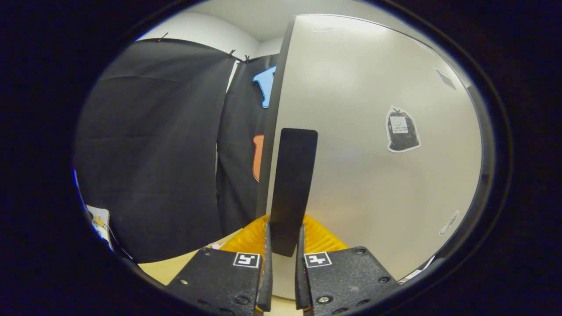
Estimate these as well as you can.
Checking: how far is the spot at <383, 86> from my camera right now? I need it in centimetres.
11.1 centimetres.

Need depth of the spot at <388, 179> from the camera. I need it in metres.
0.116 metres.

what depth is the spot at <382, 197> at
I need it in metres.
0.120 metres.

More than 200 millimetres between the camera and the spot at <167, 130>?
Yes.

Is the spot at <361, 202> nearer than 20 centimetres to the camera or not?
Yes.

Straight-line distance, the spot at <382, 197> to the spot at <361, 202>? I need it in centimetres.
2.6 centimetres.

